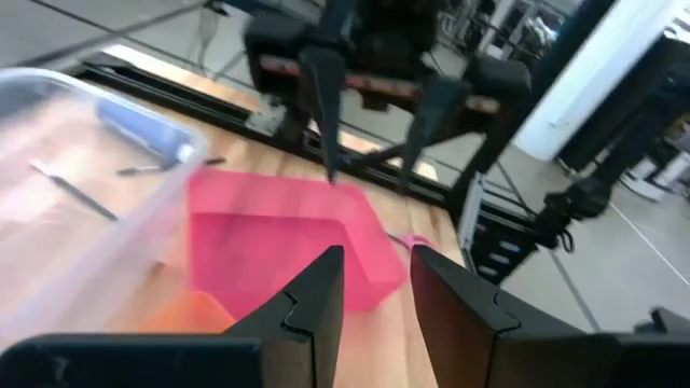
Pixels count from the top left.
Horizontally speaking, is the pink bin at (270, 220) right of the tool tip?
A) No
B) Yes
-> A)
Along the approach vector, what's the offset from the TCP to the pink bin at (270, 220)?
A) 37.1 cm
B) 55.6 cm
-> A)
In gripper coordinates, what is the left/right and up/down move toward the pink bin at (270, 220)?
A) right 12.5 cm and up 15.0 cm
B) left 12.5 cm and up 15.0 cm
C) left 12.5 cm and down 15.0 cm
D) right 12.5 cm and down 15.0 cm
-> C)
